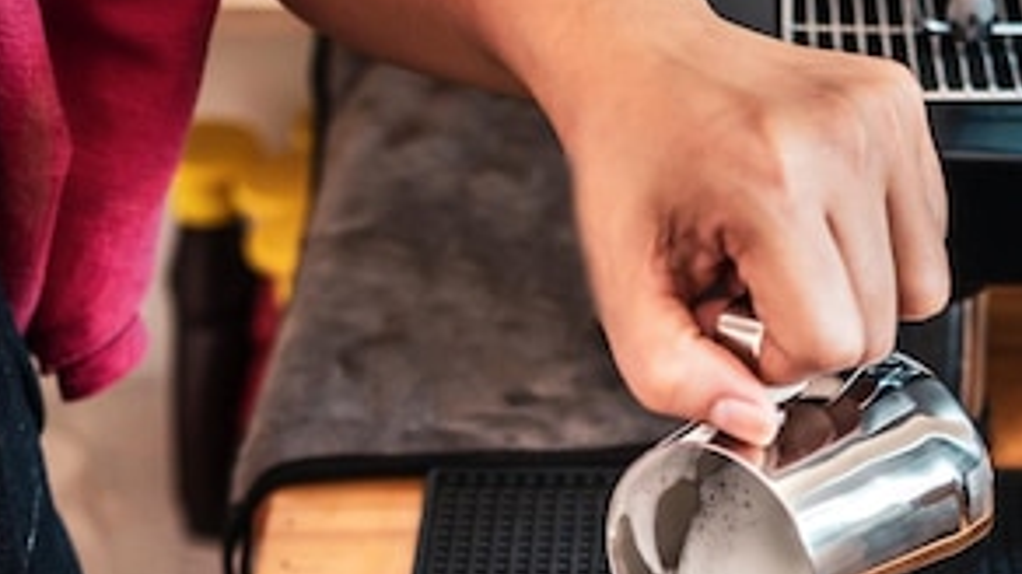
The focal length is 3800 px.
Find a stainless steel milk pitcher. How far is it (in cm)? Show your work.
Location: (813, 505)
Endpoints: (610, 565), (988, 456)
Size in pixels = sqrt((988 - 610)^2 + (565 - 456)^2) = 393 px
Physical size ≈ 10.6 cm
Distance = focal length * physical size / size in pixels = 3800 * 10.6 / 393 = 102.5 cm
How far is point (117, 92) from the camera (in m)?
1.230
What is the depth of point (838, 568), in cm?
100.8
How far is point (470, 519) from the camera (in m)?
1.262
